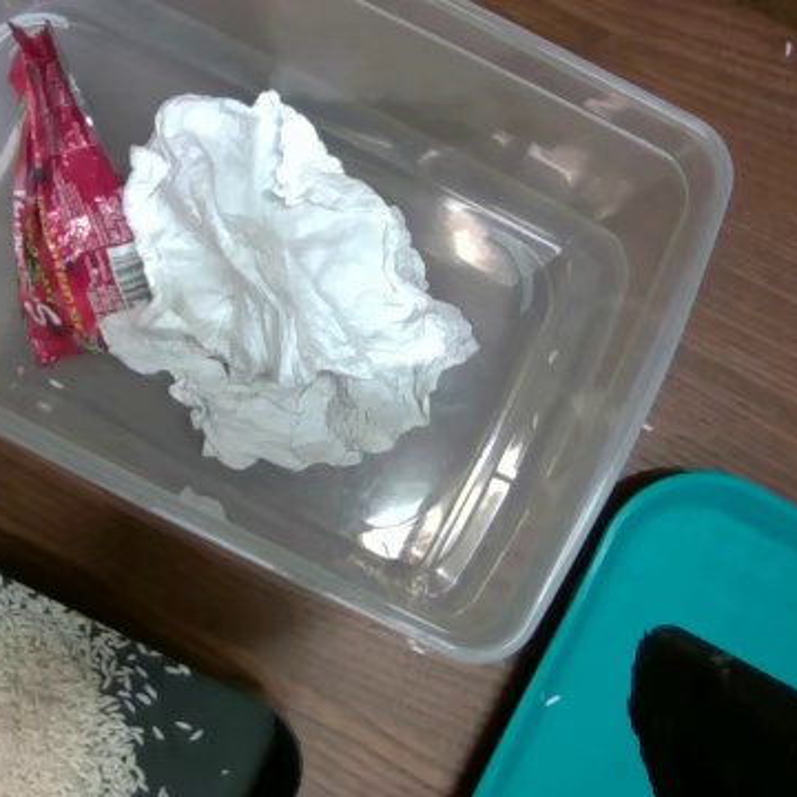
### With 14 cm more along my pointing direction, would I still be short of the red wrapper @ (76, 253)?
yes

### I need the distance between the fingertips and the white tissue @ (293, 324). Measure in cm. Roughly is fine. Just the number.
20

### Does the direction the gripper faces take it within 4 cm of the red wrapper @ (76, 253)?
no

